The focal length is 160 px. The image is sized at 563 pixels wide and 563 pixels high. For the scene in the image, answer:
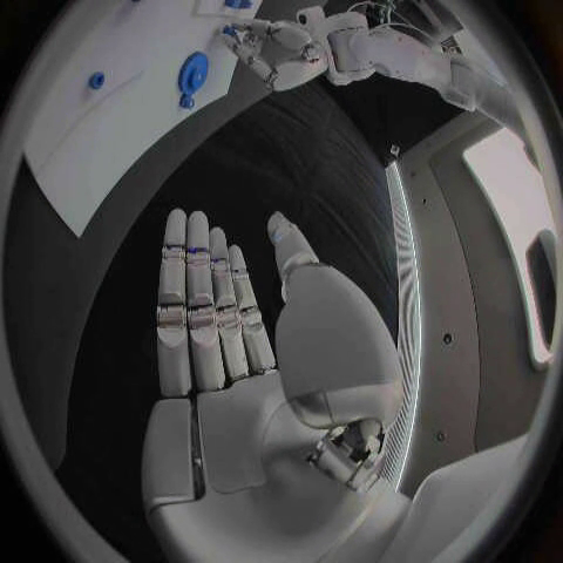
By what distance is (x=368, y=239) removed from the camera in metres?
1.36

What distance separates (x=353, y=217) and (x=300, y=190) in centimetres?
60.6

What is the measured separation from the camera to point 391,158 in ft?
7.80

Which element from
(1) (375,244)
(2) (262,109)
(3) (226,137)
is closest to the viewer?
(3) (226,137)

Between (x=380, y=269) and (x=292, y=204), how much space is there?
1077mm

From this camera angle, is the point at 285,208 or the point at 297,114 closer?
the point at 285,208

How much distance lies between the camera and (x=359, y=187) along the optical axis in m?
1.51

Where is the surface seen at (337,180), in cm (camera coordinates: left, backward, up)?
(-56.0, -128.1, 74.6)

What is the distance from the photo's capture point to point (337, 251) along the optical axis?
3.532ft

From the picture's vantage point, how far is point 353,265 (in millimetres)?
1145

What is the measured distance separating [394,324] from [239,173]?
5.743 ft

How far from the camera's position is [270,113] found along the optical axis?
1.02 meters

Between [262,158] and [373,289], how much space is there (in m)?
1.22

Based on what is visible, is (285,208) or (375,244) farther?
(375,244)

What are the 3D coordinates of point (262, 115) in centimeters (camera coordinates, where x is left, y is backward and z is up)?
(11.2, -96.4, 102.8)

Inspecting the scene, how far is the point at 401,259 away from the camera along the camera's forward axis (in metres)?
1.62

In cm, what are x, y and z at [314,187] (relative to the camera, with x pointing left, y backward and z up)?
(-29.0, -109.2, 56.8)

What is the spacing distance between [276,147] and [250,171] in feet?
1.07

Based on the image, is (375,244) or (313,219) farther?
(375,244)

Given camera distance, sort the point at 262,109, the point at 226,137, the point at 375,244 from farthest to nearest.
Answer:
the point at 375,244 → the point at 262,109 → the point at 226,137

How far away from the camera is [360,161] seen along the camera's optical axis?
1.75 m

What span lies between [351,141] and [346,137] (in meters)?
0.12

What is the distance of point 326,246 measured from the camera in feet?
3.38
